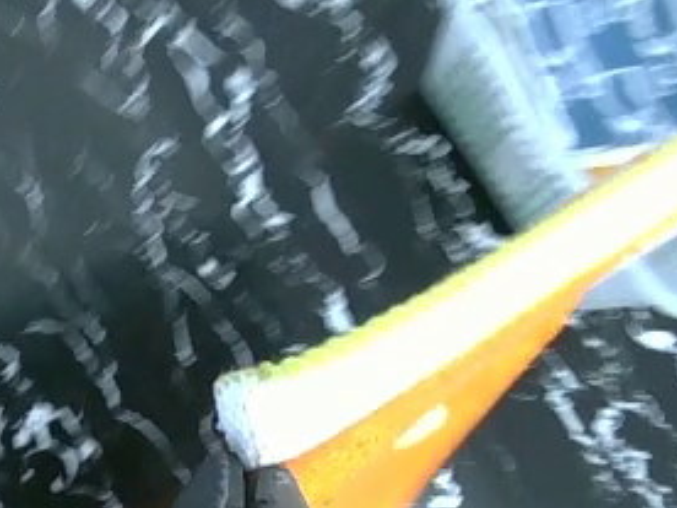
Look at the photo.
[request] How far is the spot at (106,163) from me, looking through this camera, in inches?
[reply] approximately 22.3 inches
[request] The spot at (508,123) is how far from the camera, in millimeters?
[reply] approximately 616 millimeters
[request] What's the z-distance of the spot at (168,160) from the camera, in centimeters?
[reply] approximately 58.2 centimeters
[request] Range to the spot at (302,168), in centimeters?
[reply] approximately 61.9 centimeters
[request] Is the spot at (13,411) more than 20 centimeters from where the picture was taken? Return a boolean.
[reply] true
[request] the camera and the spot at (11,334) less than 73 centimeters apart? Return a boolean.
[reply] true
